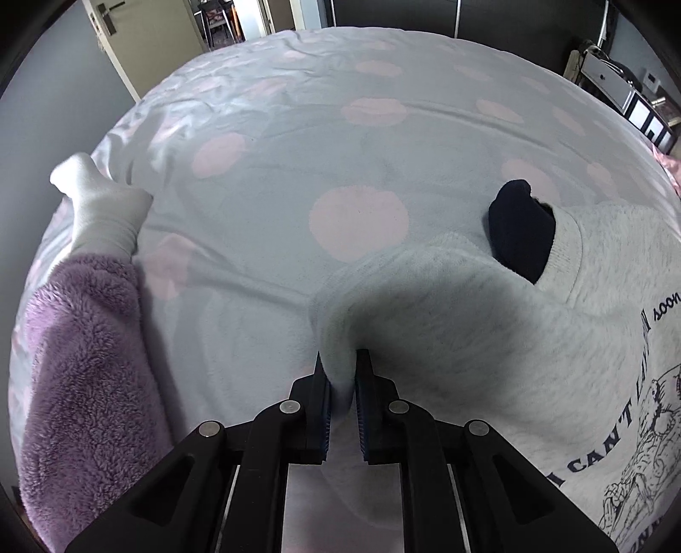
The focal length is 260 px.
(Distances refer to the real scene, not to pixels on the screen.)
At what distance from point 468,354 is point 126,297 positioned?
0.223 metres

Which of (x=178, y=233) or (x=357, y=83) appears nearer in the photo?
(x=178, y=233)

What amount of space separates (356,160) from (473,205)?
0.100 meters

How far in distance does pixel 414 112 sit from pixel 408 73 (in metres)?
0.109

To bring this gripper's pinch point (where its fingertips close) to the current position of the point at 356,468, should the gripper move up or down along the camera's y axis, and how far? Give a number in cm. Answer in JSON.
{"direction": "down", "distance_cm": 6.4}

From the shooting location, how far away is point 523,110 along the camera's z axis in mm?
220

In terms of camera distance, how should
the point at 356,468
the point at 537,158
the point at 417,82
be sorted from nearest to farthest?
the point at 356,468 < the point at 537,158 < the point at 417,82

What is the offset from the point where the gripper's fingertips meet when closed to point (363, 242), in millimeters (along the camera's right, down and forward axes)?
(16, -65, 41)

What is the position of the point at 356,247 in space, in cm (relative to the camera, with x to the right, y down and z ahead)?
(1.1, -2.7, 17.1)

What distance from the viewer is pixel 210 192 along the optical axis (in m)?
0.204

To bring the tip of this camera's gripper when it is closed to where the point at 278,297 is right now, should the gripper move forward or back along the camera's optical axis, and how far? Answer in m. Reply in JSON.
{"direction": "forward", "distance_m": 0.030}

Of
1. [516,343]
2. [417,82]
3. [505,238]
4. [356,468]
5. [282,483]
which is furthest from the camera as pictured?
[417,82]

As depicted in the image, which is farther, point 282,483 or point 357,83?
point 357,83

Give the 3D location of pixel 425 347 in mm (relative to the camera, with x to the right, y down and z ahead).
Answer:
(36, 25, 106)

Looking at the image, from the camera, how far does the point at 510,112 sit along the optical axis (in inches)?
8.56

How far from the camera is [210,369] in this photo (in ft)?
0.484

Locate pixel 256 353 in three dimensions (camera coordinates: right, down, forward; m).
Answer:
(-0.050, 0.039, 0.149)

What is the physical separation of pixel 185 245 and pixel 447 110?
28.9 cm

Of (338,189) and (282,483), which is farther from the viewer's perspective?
(338,189)

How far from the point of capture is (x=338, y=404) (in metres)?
0.101

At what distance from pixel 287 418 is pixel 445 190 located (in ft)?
0.611

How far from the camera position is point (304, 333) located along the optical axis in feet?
0.498

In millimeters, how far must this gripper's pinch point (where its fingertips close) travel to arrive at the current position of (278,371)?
40

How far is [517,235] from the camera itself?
149 mm

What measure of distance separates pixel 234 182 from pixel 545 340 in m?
0.246

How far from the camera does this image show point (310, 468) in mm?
122

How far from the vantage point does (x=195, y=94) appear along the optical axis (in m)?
0.300
